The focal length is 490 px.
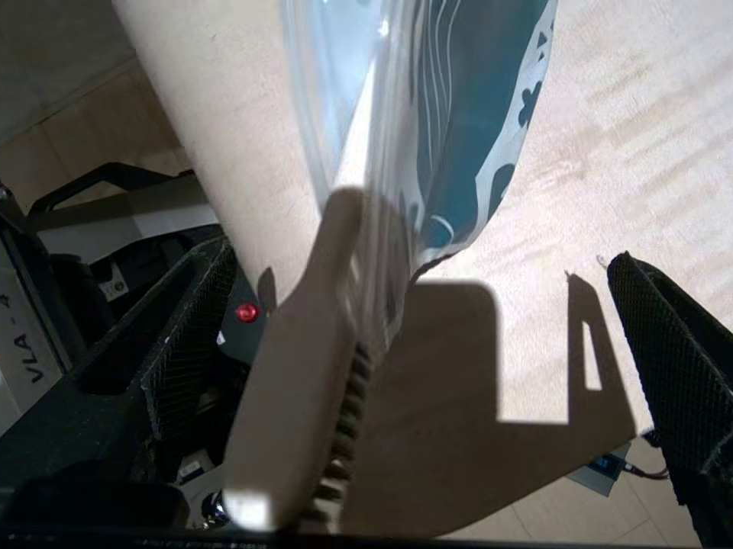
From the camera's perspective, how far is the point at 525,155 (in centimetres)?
16.1

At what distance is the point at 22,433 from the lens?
67 mm

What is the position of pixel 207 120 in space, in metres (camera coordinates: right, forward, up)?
(-0.055, 0.175, 0.054)

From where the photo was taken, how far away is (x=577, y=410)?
15.4 cm

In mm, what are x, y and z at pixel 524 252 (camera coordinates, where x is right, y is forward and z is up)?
(52, 159, 7)

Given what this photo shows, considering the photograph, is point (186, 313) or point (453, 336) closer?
point (186, 313)

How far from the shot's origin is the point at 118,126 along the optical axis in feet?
3.26

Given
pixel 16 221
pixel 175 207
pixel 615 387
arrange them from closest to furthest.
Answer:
pixel 615 387
pixel 16 221
pixel 175 207

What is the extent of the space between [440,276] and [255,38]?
0.10 m

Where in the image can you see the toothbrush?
(304,396)

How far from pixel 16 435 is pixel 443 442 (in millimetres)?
119

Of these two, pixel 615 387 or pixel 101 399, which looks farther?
pixel 615 387

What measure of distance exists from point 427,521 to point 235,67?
164 millimetres

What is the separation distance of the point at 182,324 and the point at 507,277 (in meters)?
0.10

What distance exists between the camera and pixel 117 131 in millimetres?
994

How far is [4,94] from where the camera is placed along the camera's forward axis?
102.1 centimetres

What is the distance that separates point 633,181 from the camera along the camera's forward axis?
0.16 metres

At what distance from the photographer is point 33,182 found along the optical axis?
3.296 ft
